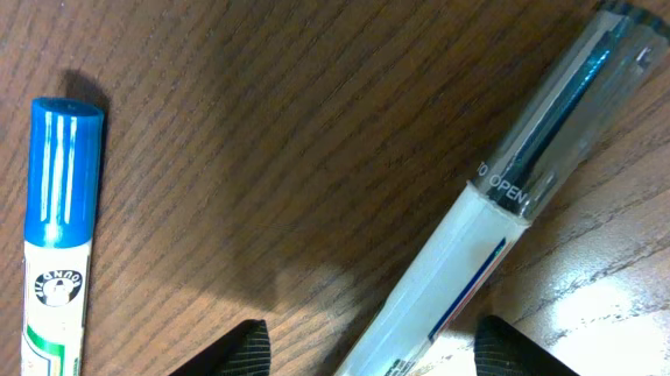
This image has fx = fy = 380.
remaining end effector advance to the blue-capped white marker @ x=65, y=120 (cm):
1.8
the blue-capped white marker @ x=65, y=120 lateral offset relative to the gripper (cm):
7.3 to the left
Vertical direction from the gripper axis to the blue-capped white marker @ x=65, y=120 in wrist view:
up
